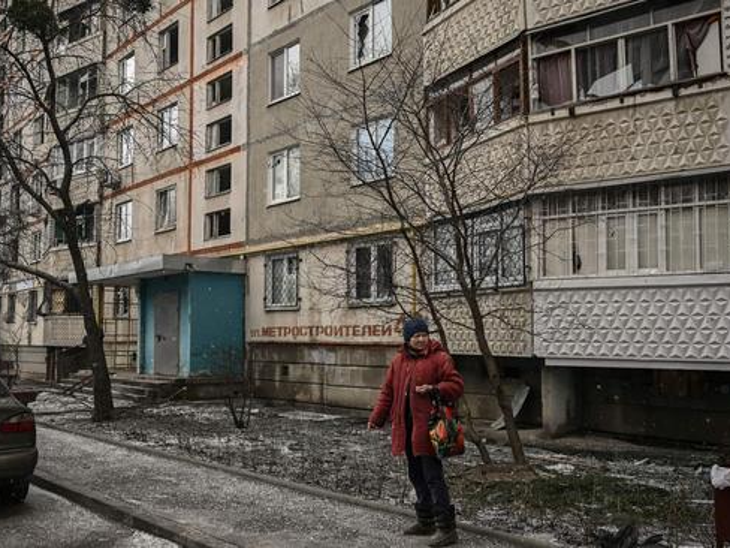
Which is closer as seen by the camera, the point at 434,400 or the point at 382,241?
the point at 434,400

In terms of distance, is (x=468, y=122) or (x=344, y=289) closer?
(x=468, y=122)

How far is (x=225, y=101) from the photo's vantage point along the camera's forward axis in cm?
2111

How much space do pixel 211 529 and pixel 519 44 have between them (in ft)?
29.6

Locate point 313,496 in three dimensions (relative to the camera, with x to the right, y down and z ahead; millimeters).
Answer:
(-516, 2215, 7390)

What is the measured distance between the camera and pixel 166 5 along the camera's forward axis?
24.1 m

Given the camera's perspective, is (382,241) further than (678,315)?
Yes

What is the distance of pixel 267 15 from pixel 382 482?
14993 millimetres

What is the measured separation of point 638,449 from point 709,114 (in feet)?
15.4

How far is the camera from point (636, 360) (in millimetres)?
10461

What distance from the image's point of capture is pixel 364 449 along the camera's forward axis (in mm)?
10528

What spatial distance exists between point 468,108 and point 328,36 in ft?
29.0

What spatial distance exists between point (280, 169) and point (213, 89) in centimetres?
463

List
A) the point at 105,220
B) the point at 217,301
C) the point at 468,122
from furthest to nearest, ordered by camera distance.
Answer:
the point at 105,220
the point at 217,301
the point at 468,122

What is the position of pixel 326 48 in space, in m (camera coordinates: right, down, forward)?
(-0.90, -5.29, 17.41)

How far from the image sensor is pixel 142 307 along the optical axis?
21.8 meters

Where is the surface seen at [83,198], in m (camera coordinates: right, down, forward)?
(-10.94, -2.93, 28.31)

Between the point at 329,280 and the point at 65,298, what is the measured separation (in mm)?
15125

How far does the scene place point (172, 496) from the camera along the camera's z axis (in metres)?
7.38

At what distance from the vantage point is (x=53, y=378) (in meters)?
27.5

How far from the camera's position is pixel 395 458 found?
379 inches

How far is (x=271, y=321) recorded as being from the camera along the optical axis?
61.5 ft

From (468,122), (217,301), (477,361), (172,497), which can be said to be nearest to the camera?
(172,497)
